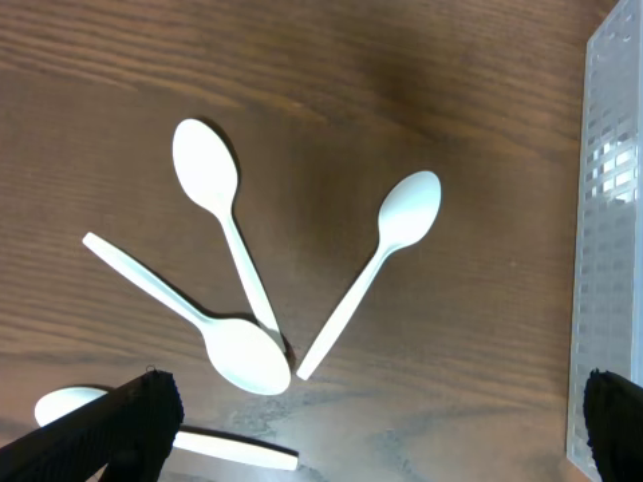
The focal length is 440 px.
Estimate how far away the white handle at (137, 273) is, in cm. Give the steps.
True span ~ 10.1 cm
Edges: (84, 236), (206, 322)
Span in the image = sqrt((206 - 84)**2 + (322 - 236)**2) = 149 px
Depth = focal length * true span / span in the image = 440 * 10.1 / 149 = 29.8 cm
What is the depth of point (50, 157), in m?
0.294
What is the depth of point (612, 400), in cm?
8.4
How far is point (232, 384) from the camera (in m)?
0.286
